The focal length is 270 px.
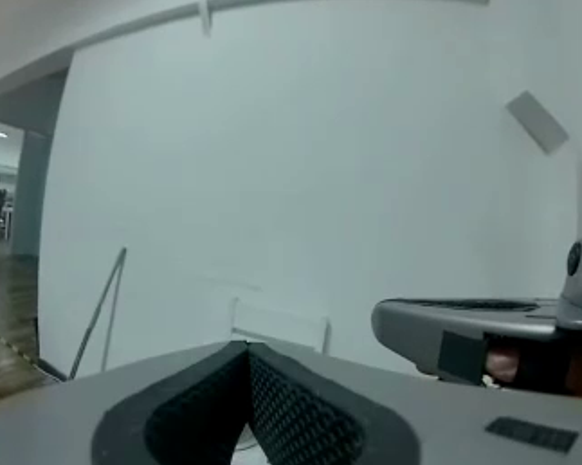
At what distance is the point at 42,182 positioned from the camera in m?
3.21

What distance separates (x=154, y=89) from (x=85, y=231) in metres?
0.77

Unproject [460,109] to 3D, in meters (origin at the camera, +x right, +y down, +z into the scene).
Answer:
(0.609, -0.417, 0.849)

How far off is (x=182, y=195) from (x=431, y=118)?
96.5cm

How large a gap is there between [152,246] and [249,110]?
0.68 m

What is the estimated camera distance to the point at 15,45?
3.962 ft

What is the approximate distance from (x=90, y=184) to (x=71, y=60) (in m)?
1.02

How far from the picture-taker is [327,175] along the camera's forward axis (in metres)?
0.93

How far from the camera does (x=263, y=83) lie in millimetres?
955

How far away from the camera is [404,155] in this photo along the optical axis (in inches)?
34.85

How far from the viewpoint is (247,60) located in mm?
965

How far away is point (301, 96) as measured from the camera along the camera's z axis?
0.94m

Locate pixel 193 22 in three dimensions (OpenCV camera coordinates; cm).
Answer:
(-42.5, -98.5, 100.2)

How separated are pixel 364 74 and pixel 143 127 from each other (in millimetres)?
952

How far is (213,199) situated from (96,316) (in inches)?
28.76

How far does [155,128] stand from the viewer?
1031mm

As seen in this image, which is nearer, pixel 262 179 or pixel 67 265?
pixel 262 179

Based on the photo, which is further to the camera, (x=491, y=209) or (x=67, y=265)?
(x=67, y=265)

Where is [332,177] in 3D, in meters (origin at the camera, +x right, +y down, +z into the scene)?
(0.144, -0.187, 0.924)

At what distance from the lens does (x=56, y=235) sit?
113.6 centimetres

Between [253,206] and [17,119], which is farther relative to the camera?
[17,119]

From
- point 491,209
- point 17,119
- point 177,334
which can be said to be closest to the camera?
point 491,209

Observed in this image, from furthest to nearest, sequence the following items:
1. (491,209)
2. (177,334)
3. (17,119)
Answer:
(17,119)
(177,334)
(491,209)
